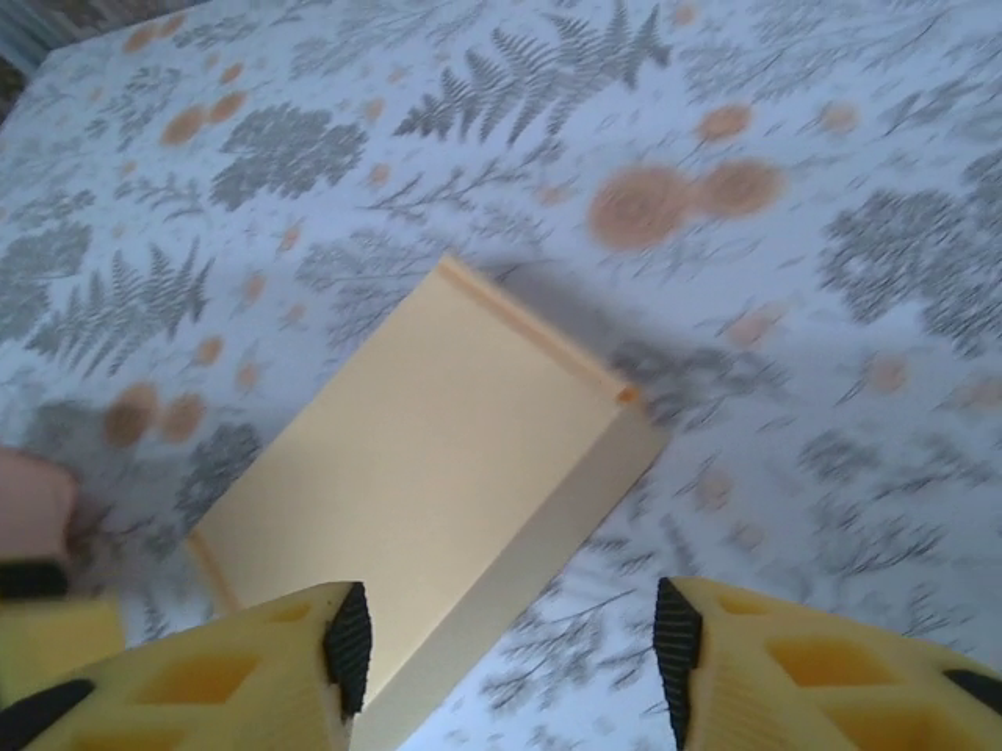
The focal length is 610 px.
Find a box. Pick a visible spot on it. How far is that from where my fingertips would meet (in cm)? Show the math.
Where the fingertips would meet: pixel (513, 607), depth ≈ 9.3 cm
Box: pixel (464, 452), depth ≈ 20.1 cm
Forward = object depth - fingertip depth = 20.1 - 9.3 = 10.8 cm
Right of the fingertips ≈ -1.5 cm
Down from the fingertips ≈ -1.0 cm
Distance = sqrt(forward^2 + right^2 + down^2) = sqrt(10.8^2 + (-1.5)^2 + (-1.0)^2) = 10.9 cm
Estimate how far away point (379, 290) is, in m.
0.307
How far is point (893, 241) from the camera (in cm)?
22.2
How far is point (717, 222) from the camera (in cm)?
25.2
